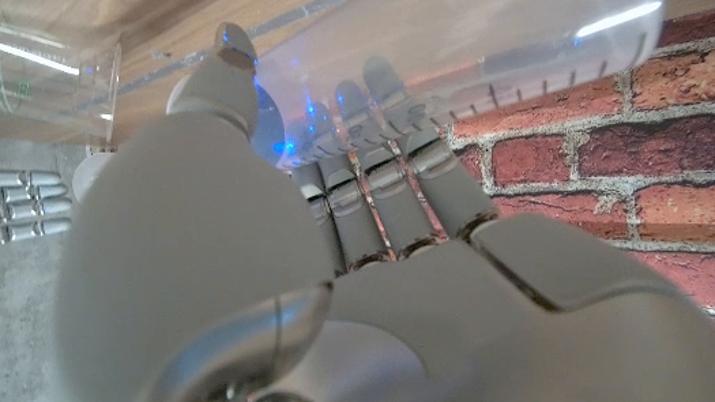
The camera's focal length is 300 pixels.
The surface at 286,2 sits 7.1 inches from the camera.
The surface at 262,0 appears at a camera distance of 7.3 inches.
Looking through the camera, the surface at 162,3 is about 7.9 inches away.
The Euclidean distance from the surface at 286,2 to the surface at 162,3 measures 3.9 inches.
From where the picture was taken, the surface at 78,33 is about 8.5 inches away.
